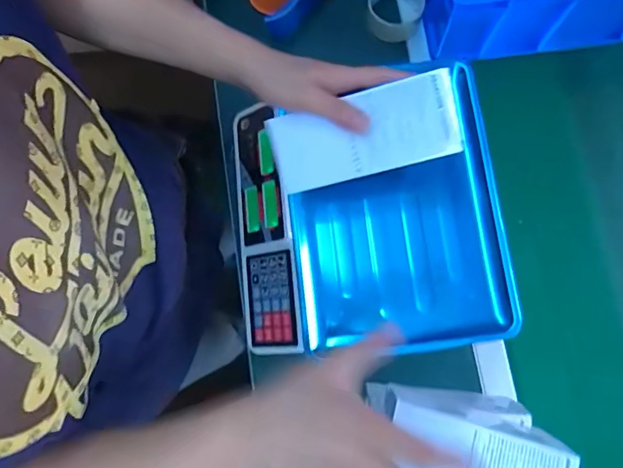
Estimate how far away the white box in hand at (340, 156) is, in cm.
38.4
